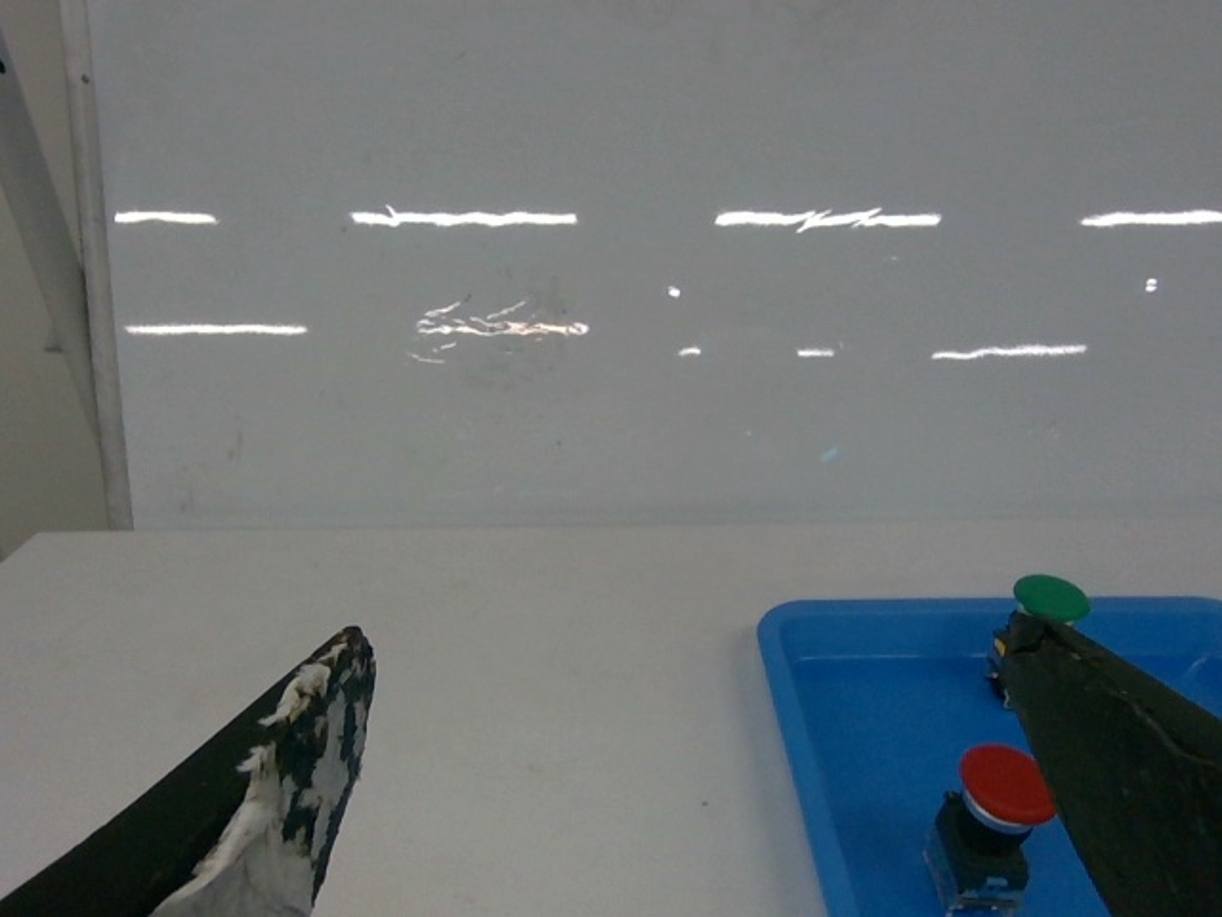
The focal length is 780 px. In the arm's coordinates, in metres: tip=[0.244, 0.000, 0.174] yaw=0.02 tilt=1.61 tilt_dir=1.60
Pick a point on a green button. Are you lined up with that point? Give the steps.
Green button: pixel (1045, 597)
Going straight down, the gripper lands: below the picture
Offset right in the picture ~ 0.219 m
Offset up in the picture ~ 0.265 m
Picture right, in the arm's axes = (cos(yaw), sin(yaw)) = (cos(0.02), sin(0.02)) = (1.000, 0.020)
Picture up, in the arm's axes = (-sin(yaw), cos(yaw)) = (-0.020, 1.000)
Move = offset right * picture right + offset up * picture up = 0.219 * (1.000, 0.020) + 0.265 * (-0.020, 1.000) = (0.214, 0.269) m
Target = tip + move = (0.244, 0.000) + (0.214, 0.269) = (0.458, 0.269) m
Distance to move = sqrt(0.214**2 + 0.269**2) = 0.344 m
Lined up (within 0.02 m)? 0.344 >= 0.02, so no
